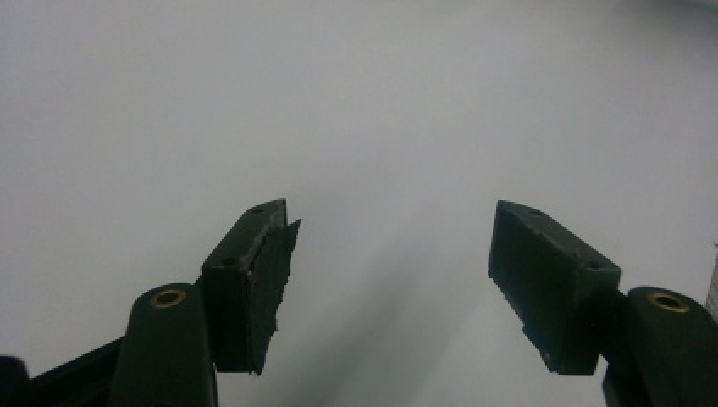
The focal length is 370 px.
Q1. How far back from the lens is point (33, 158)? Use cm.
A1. 19 centimeters

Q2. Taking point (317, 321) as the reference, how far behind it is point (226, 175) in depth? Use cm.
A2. 4 centimeters

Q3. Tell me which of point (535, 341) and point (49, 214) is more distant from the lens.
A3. point (49, 214)

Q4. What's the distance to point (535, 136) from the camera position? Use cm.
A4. 23 centimeters

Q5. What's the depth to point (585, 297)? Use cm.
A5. 7 centimeters

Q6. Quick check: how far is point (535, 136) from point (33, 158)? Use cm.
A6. 28 centimeters

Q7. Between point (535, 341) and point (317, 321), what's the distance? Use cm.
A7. 10 centimeters

